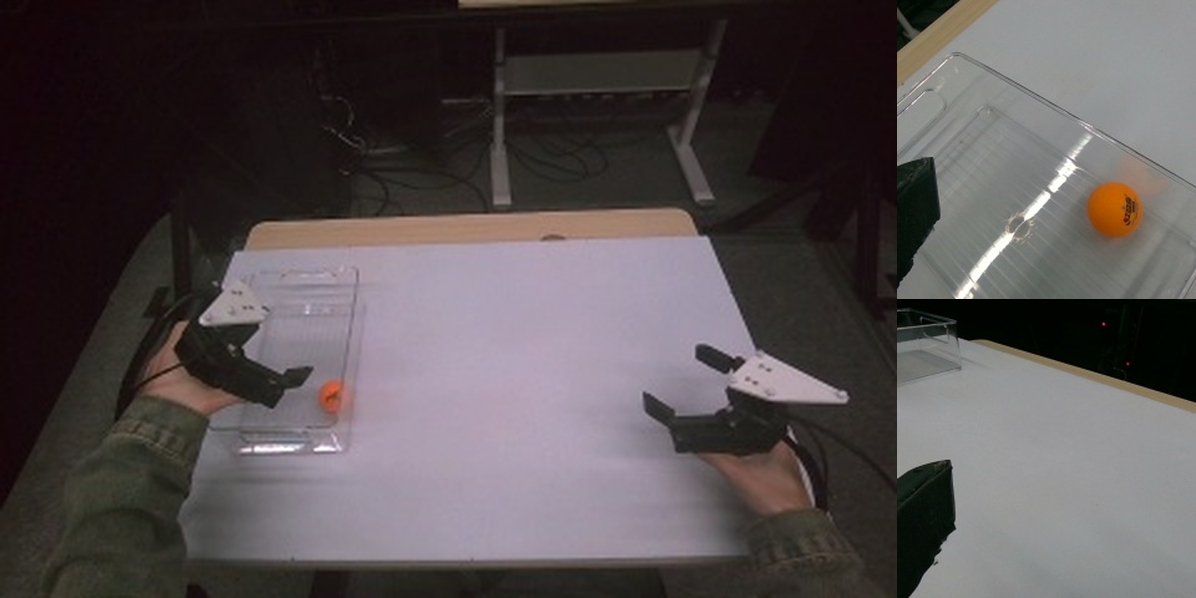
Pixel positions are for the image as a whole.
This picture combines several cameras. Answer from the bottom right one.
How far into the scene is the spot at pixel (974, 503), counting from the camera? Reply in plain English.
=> I'd say 22 cm.
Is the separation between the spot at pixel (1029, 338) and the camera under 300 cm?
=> Yes
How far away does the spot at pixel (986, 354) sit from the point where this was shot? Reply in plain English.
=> Around 55 cm.
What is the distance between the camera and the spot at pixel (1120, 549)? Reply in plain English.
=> About 19 cm from the camera.
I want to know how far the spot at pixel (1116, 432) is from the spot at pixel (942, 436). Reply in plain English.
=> Best guess: 20 cm.
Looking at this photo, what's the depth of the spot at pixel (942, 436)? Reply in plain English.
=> The spot at pixel (942, 436) sits about 30 cm away.
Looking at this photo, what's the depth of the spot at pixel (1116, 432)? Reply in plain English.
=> 31 cm from the camera.
